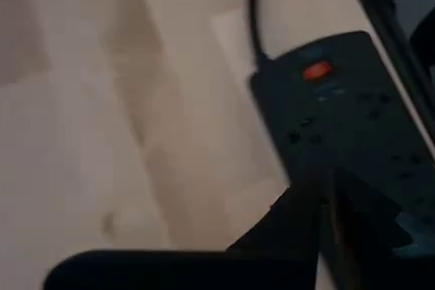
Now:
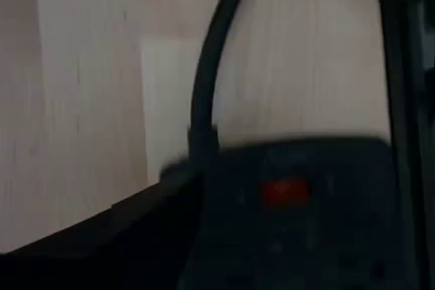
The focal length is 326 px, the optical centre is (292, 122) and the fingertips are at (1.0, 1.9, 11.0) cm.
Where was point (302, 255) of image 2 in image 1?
[340, 101]
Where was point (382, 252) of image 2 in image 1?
[381, 87]
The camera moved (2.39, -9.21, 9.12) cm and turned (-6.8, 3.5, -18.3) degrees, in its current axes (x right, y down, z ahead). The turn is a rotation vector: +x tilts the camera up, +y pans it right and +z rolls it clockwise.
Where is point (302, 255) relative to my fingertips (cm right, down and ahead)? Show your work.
Match in image 1: (340, 101)
Lens distortion: small
Corrected for the turn = (340, 101) rotated by (6.8, -3.5, 18.3) degrees = (331, 76)
Disparity in y = 76 - 255 = -179 px
Pixels from centre = 76 - 122 = -46 px
Depth = (focal length × move down - pixels from centre × move ahead) / disparity = (326 × (-9.21) - (-46) × 9.12) / (-179) = (-3002.46 - (-419.52)) / (-179) = -2582.94 / (-179) = 14.4 cm
Right of the camera = (x - centre x) × depth / focal length = (302 - 292) × 14.4 / 326 = 0.4 cm
Down from the camera = (y - centre y) × depth / focal length = (255 - 122) × 14.4 / 326 = 5.9 cm
Offset = (right, down, depth) - fingertips = (0.4, 5.9, 14.4) - (1.0, 1.9, 11.0) = (-0.6, 4.0, 3.4) cm
Would the fingertips close on that exact spot? no
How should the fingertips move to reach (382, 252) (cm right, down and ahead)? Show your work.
Match in image 1: (381, 87)
Lens distortion: small
Corrected for the turn = (381, 87) rotated by (6.8, -3.5, 18.3) degrees = (374, 76)
Disparity in y = 76 - 252 = -176 px
Pixels from centre = 76 - 122 = -46 px
Depth = (focal length × move down - pixels from centre × move ahead) / disparity = (326 × (-9.21) - (-46) × 9.12) / (-176) = (-3002.46 - (-419.52)) / (-176) = -2582.94 / (-176) = 14.7 cm
Right of the camera = (x - centre x) × depth / focal length = (382 - 292) × 14.7 / 326 = 4.1 cm
Down from the camera = (y - centre y) × depth / focal length = (252 - 122) × 14.7 / 326 = 5.9 cm
Offset = (right, down, depth) - fingertips = (4.1, 5.9, 14.7) - (1.0, 1.9, 11.0) = (3.1, 4.0, 3.7) cm
Would the fingertips close on that exact spot? no
